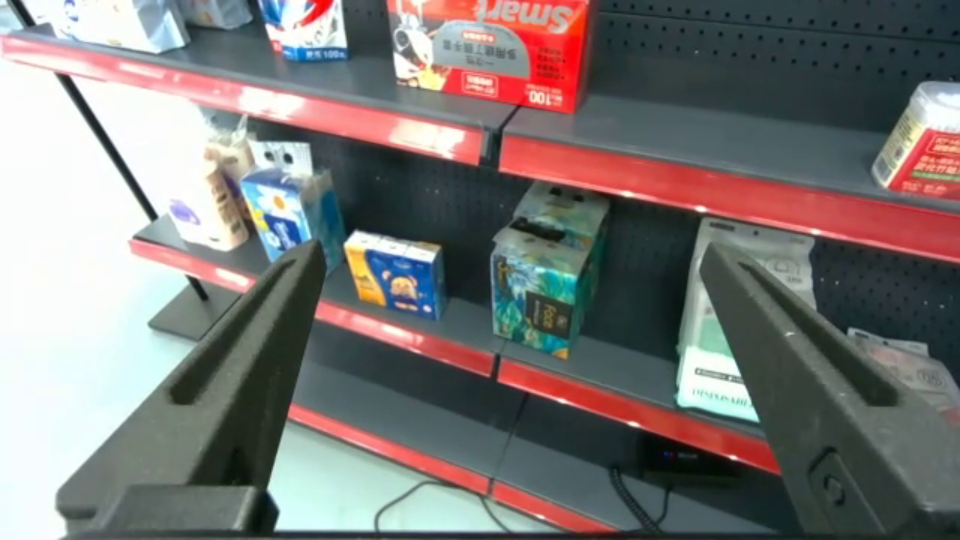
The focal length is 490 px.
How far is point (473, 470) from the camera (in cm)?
102.0
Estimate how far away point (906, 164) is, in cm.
42.9
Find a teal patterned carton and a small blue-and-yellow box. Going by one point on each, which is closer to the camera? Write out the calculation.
Teal patterned carton: pixel (548, 285), depth ≈ 69.9 cm
Small blue-and-yellow box: pixel (393, 273), depth ≈ 80.2 cm
Compare the depths: 69.9 < 80.2
Closer: teal patterned carton
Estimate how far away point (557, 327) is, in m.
0.749
